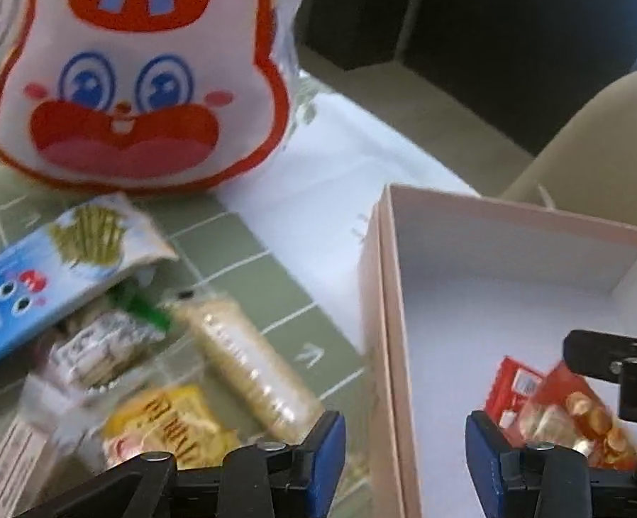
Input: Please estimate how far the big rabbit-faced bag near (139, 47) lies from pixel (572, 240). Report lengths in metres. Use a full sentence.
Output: The actual distance between the big rabbit-faced bag near (139, 47) and pixel (572, 240) is close to 0.293 metres.
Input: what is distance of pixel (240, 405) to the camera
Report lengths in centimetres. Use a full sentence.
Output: Pixel (240, 405) has a depth from the camera of 26.0 centimetres.
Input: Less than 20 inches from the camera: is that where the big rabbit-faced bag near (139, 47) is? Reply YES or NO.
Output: YES
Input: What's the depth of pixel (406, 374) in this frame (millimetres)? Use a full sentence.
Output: The camera is separated from pixel (406, 374) by 208 millimetres.
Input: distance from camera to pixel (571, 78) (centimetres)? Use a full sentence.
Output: Pixel (571, 78) lies at roughly 172.4 centimetres from the camera.
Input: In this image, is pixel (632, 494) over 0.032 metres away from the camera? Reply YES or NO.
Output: YES
